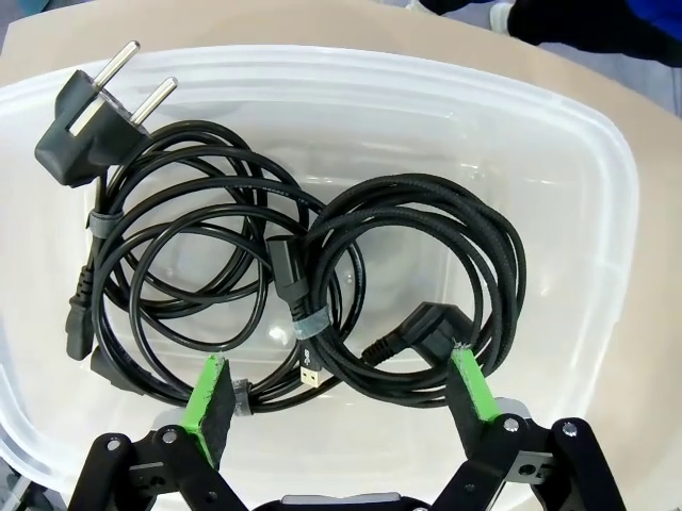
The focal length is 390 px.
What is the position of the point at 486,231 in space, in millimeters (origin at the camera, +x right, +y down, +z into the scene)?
(66, -14, 164)

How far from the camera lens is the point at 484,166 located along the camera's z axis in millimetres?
217

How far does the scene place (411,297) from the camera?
0.248m

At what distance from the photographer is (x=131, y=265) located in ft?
0.682

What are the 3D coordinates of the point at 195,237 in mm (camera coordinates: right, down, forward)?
(-87, -15, 224)

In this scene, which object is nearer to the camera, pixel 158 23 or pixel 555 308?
pixel 158 23

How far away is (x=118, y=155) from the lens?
100 millimetres

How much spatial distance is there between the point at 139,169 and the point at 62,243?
93mm

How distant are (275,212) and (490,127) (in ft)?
0.422

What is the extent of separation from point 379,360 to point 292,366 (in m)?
0.054

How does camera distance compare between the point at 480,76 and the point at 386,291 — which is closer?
the point at 480,76

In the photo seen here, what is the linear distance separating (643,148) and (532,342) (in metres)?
0.188

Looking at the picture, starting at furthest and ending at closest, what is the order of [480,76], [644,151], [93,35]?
[644,151]
[93,35]
[480,76]

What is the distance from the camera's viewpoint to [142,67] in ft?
0.325

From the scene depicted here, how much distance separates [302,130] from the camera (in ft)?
0.652

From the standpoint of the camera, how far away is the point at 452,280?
0.809ft

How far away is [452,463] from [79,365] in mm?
320

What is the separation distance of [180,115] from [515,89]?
0.509ft

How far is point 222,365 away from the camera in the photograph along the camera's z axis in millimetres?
133

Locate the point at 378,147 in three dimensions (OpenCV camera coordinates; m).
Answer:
(0.023, -0.065, 0.210)

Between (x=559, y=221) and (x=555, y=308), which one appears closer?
(x=559, y=221)

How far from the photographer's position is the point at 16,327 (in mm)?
180

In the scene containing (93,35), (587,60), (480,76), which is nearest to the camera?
(480,76)
